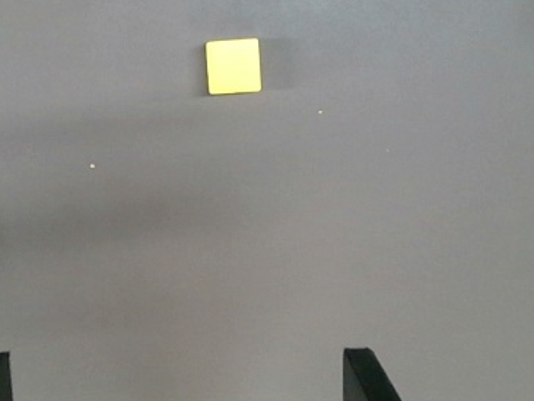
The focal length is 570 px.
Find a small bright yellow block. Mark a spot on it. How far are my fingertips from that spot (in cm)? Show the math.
Where the fingertips would meet: at (177, 360), depth ≈ 16.4 cm
Small bright yellow block: at (232, 59), depth ≈ 53.0 cm
Ahead = object depth − fingertip depth = 53.0 − 16.4 = 36.6 cm
Right of the fingertips ≈ 2.7 cm
Down from the fingertips ≈ -15.0 cm
Distance = √(ahead² + right² + down²) = √(36.6² + 2.7² + (-15.0)²) = 39.6 cm
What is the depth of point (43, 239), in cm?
62.5
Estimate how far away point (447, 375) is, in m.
0.645
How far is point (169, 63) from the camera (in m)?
0.581
